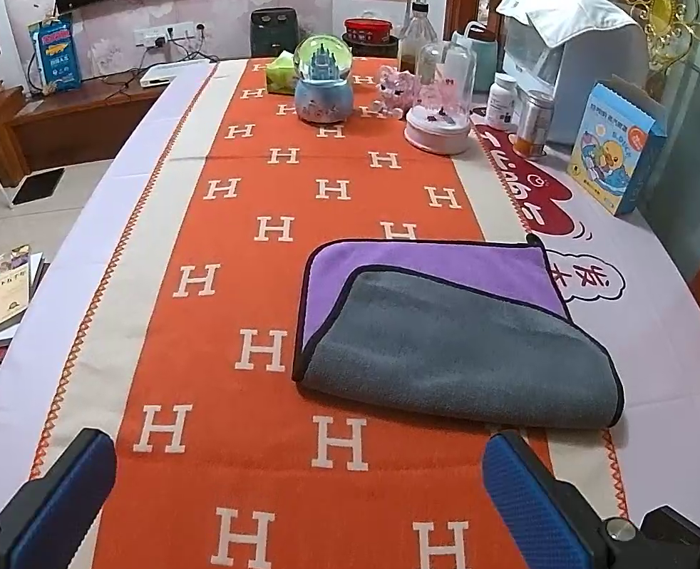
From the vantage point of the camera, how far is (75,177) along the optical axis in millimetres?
1910

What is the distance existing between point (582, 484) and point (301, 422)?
0.254 meters

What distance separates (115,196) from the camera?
0.557 m

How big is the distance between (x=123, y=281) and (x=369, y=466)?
0.330 meters

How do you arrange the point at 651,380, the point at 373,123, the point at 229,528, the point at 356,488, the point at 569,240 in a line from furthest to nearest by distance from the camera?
the point at 373,123 → the point at 569,240 → the point at 651,380 → the point at 356,488 → the point at 229,528

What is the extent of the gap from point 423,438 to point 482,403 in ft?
0.186

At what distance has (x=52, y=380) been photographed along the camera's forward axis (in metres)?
0.348

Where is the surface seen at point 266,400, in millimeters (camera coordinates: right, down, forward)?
(-70, 99, 359)

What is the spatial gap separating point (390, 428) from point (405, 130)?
19.98 inches

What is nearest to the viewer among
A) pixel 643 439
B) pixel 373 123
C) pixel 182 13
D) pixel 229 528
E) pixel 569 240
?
pixel 229 528

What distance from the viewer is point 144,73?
6.467 feet

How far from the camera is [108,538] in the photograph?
0.257m

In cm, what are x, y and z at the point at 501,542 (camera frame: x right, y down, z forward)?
(12.4, 19.5, 28.3)

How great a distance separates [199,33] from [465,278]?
2.177 metres

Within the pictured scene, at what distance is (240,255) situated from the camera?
48.0 cm

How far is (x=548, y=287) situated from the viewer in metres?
0.465

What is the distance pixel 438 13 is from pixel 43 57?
2.106m

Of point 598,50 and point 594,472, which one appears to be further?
point 598,50

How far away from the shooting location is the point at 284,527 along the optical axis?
0.285 m

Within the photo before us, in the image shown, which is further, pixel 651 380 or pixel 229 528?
pixel 651 380

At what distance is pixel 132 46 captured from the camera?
193.6cm

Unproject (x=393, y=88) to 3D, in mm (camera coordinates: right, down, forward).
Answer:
(84, -344, 719)

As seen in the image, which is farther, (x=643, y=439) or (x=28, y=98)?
(x=28, y=98)
